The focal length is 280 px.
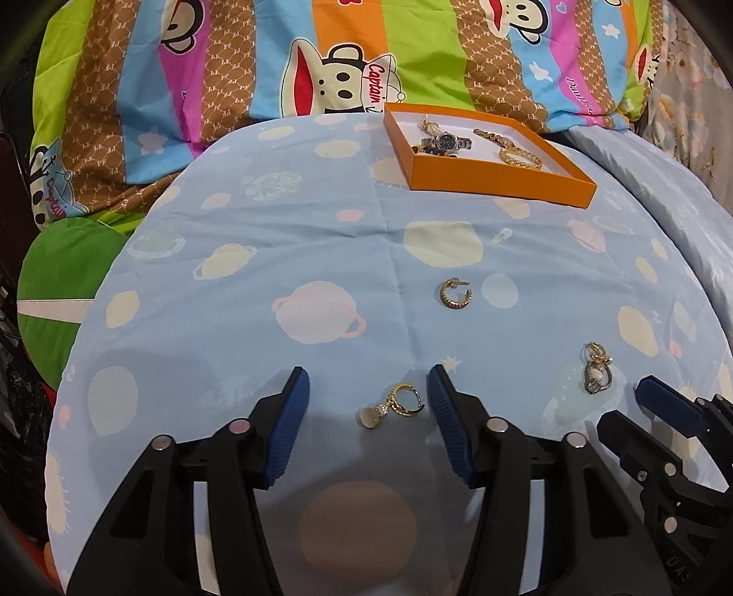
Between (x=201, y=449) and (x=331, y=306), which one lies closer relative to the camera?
(x=201, y=449)

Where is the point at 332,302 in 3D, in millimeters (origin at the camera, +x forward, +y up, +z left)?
(151, -3, 18)

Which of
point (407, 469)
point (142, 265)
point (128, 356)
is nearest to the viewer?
point (407, 469)

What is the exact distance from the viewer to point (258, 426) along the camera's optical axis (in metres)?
0.078

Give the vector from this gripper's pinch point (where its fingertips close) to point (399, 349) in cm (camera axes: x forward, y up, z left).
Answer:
(0.3, 1.0, -1.6)

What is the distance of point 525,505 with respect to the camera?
1.69 inches

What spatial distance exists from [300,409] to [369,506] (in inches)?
1.94

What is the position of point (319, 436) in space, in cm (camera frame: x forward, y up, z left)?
(10.8, -5.9, 2.0)

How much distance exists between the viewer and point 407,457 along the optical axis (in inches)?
4.01

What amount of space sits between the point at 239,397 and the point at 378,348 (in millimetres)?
71

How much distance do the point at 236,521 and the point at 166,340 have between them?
129 millimetres

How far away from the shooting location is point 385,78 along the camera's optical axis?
0.388 metres

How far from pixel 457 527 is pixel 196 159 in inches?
17.03

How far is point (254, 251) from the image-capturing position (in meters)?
0.175

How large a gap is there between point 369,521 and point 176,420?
10.1 centimetres

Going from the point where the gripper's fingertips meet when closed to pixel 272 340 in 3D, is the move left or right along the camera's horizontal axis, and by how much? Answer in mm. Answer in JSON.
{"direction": "left", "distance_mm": 47}

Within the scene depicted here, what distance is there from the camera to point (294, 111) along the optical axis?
385 millimetres

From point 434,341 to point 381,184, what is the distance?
148mm

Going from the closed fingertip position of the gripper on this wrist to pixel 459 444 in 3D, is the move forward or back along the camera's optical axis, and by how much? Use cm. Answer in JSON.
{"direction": "back", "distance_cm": 5.4}

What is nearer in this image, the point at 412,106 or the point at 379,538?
the point at 379,538

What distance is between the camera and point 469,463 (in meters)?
0.066

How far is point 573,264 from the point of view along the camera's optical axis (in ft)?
0.555

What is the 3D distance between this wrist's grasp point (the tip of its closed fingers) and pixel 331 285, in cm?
5.3

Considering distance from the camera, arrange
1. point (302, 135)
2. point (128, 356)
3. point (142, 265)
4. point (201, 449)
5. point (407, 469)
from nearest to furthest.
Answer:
point (201, 449) < point (407, 469) < point (128, 356) < point (142, 265) < point (302, 135)

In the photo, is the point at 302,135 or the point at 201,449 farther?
the point at 302,135

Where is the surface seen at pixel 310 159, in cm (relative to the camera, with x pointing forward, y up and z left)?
(25.7, 13.9, 5.6)

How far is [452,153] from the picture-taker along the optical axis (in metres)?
0.277
